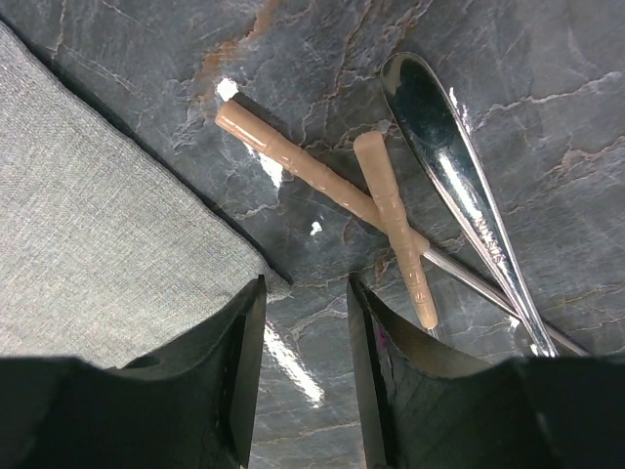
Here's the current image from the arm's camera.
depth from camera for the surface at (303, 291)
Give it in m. 0.16 meters.
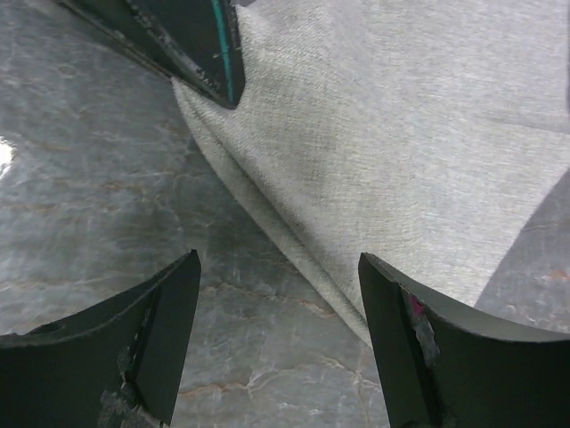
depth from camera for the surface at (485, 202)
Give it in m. 0.25 meters.
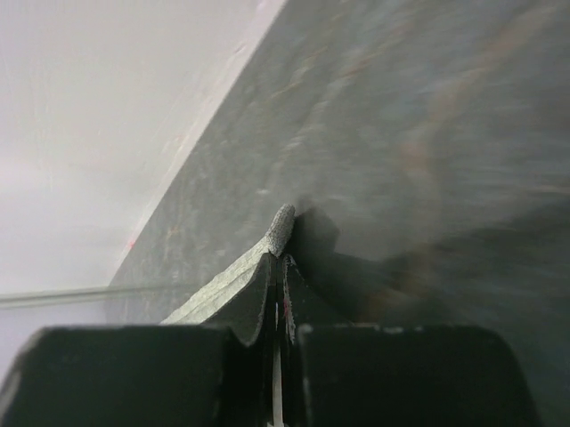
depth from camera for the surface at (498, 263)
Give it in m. 0.08 meters.
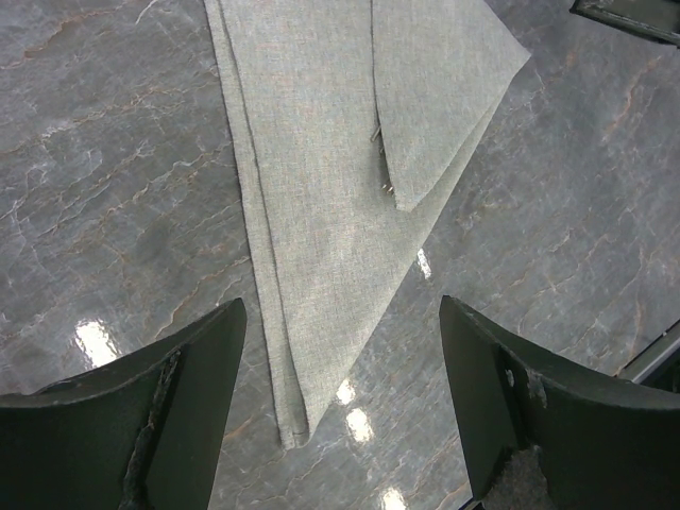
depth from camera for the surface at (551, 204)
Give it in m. 0.46 meters.
